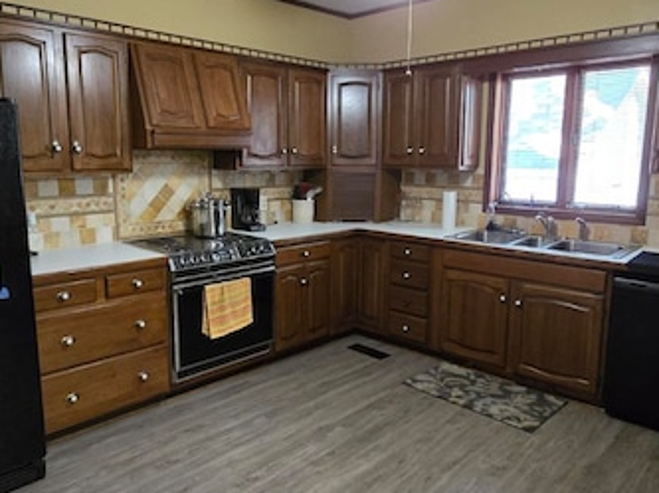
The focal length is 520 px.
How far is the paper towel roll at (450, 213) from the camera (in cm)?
398.6
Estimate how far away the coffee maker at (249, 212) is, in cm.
397.5
